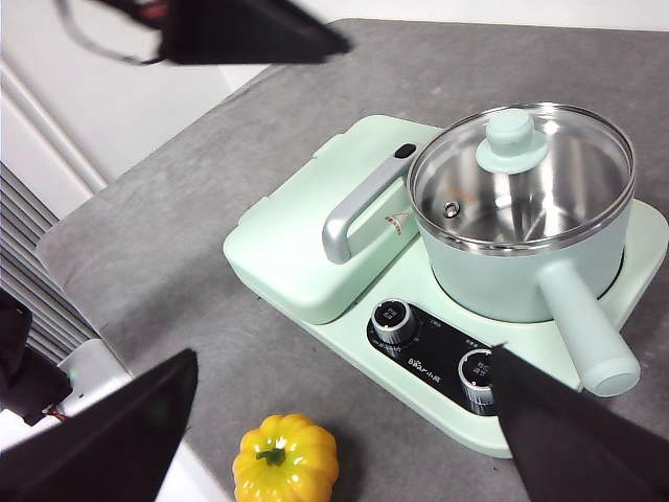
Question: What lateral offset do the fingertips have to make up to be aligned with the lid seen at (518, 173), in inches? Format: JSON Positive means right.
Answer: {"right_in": 4.9}

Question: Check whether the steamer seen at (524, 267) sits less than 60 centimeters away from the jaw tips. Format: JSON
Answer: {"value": true}

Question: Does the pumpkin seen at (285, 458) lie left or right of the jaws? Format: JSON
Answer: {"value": "left"}

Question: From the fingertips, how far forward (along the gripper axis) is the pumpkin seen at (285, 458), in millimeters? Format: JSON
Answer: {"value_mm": 173}

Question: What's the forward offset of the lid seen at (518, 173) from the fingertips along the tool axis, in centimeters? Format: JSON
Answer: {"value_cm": 22.8}

